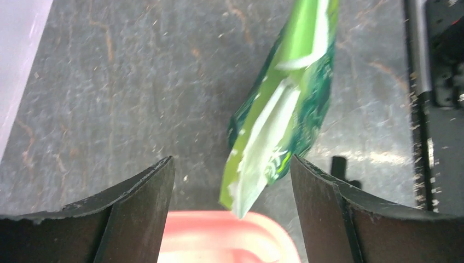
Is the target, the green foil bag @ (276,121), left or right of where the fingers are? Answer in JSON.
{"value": "right"}
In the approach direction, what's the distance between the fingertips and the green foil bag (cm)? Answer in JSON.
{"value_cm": 4.1}
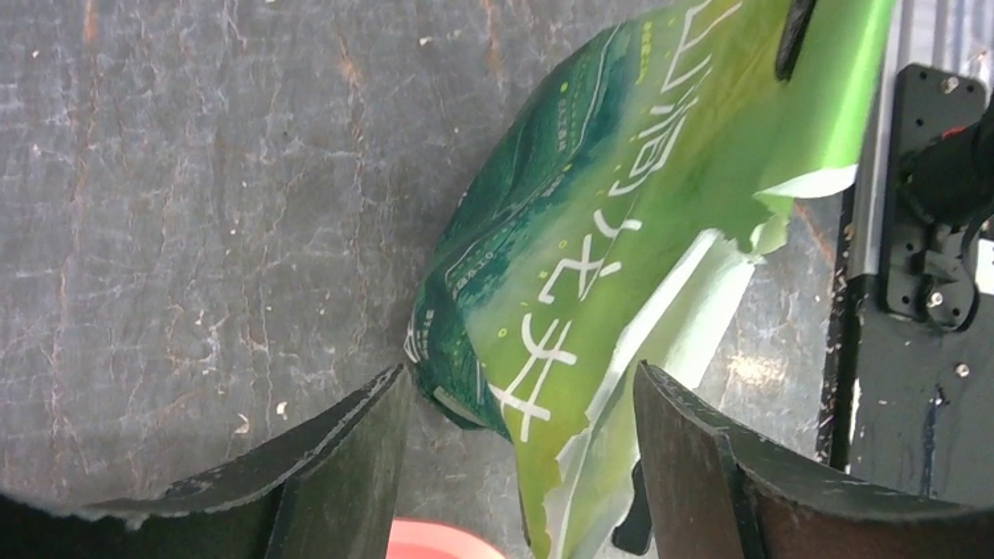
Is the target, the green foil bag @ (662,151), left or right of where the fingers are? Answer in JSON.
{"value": "right"}
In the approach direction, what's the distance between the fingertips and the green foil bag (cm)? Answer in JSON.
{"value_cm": 8.7}
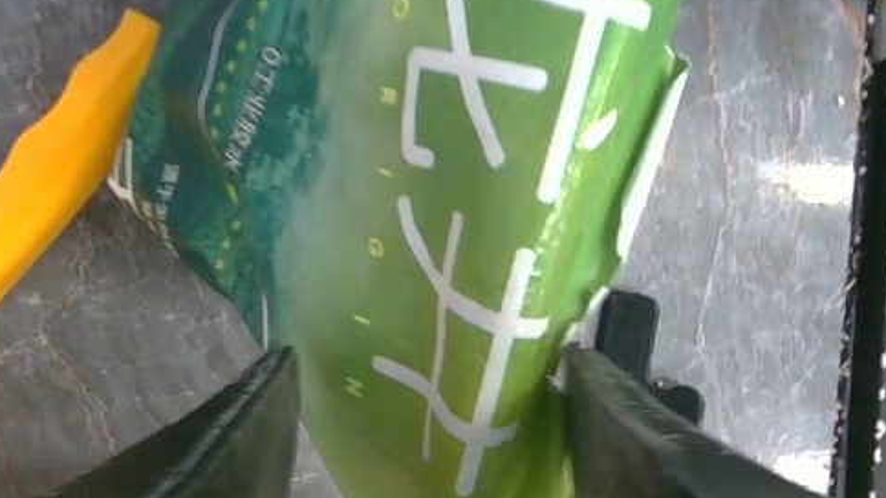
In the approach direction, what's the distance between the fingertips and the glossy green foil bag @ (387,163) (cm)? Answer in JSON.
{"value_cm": 1.8}
